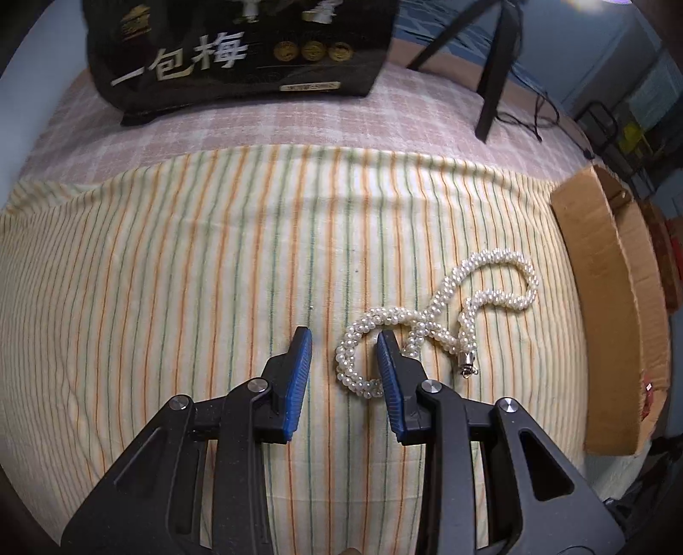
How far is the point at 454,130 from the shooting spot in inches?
7.81

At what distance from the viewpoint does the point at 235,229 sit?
0.423 feet

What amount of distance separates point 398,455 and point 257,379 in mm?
84

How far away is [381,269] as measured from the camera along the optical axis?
13.6cm

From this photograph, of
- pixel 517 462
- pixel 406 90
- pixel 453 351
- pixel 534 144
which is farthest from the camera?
pixel 534 144

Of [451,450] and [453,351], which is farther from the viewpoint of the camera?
[453,351]

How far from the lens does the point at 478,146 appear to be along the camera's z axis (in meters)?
0.20

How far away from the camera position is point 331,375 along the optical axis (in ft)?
0.38

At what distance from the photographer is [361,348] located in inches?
4.77

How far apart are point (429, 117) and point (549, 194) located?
0.472 ft

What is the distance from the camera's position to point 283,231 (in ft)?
0.44

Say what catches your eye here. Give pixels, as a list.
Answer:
- pearl necklace [431,318]

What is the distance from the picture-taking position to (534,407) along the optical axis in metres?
0.12

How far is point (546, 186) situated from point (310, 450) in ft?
0.98

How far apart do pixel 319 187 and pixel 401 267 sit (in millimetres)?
64

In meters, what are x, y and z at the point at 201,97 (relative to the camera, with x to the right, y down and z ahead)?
(-0.110, -0.134, 0.151)

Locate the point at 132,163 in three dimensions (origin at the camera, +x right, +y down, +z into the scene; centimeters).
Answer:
(-14.9, -7.5, 13.2)

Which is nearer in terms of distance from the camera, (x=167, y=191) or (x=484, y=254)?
(x=167, y=191)
